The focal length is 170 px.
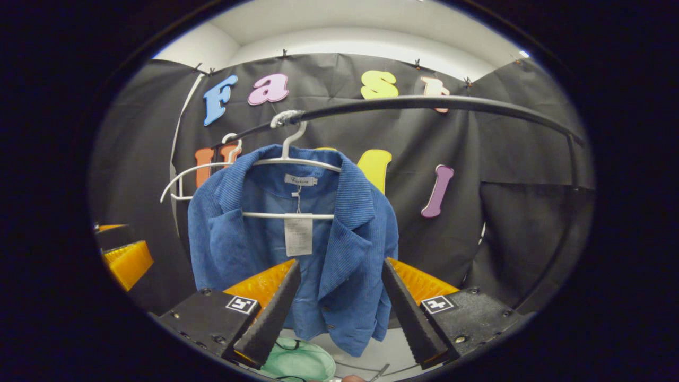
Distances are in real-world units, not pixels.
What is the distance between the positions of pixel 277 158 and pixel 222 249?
0.181m

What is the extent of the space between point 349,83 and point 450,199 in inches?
33.11

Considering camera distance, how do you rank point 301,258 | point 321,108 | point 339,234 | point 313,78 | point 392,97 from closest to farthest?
point 392,97 → point 321,108 → point 339,234 → point 301,258 → point 313,78

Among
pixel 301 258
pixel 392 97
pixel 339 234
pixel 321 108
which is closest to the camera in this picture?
pixel 392 97

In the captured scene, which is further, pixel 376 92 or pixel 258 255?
pixel 376 92

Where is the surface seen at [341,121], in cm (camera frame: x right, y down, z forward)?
(0.4, -36.7, 68.9)

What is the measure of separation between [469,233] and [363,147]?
2.613 feet

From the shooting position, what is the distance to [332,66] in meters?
0.665

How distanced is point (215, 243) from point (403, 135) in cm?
81.2

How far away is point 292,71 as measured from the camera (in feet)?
2.131

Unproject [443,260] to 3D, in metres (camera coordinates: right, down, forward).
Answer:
(0.582, 0.420, 0.788)

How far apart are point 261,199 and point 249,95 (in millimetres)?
776

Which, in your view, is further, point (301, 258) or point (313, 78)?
point (313, 78)

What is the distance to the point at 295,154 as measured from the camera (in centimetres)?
26.1

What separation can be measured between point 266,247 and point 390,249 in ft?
0.751

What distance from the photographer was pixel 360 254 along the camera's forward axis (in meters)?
0.249

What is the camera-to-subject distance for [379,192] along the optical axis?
0.905 feet

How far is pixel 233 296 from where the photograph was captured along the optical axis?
66 millimetres

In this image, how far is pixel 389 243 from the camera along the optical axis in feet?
0.945

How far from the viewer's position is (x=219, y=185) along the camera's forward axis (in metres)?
0.215

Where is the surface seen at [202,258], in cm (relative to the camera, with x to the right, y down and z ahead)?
(-24.7, 12.7, 21.1)

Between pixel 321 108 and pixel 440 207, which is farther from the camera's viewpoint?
pixel 440 207

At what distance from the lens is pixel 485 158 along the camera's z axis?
27.10 inches
